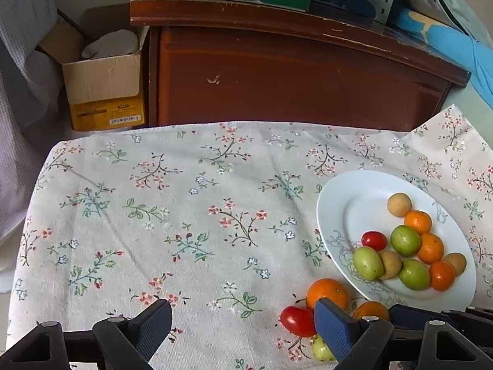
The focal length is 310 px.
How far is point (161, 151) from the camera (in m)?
0.331
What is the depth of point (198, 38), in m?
0.280
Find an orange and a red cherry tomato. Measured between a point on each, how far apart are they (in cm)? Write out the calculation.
Orange: pixel (329, 288), depth ≈ 22.6 cm
Red cherry tomato: pixel (297, 320), depth ≈ 21.5 cm
Gap across the image ≈ 3.4 cm
Depth gap = 22.6 - 21.5 = 1.1 cm
Distance = sqrt(gap across the image^2 + depth gap^2) = sqrt(3.4^2 + 1.1^2) = 3.6 cm
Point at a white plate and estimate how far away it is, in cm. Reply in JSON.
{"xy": [351, 205], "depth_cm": 32.0}
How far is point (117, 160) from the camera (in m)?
0.315
